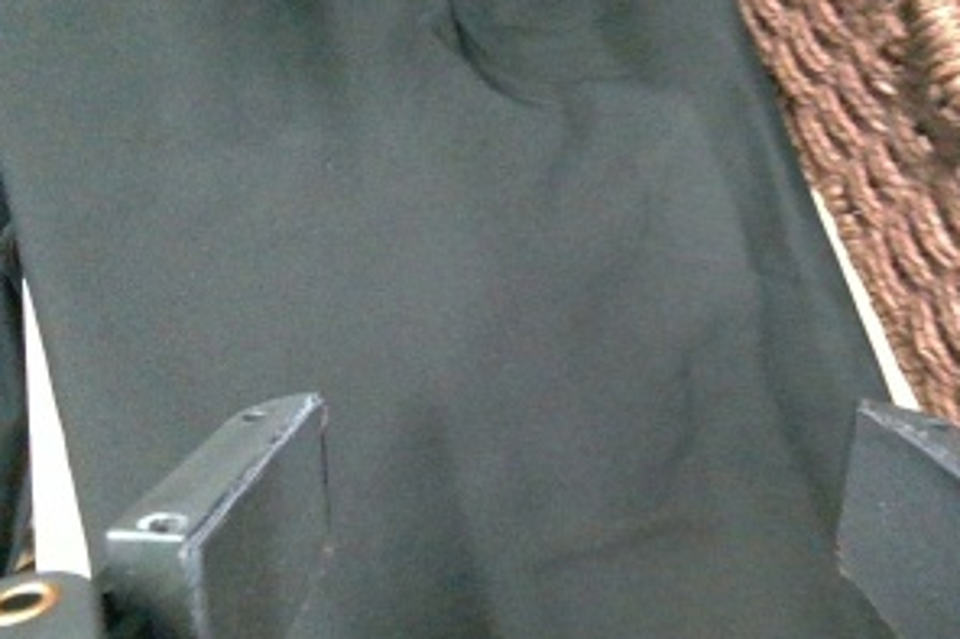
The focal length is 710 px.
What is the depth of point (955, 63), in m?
0.16
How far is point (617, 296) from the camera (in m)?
0.17
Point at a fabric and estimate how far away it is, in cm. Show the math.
Position in the image: (439, 209)
Edges: (56, 381), (877, 381)
Size in the image = 877 - 56 = 821 px
True size ≈ 20.9 cm
Distance from the camera = focal length * true size / size in the image = 710 * 20.9 / 821 = 18.1 cm
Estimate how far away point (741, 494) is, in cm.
17.0
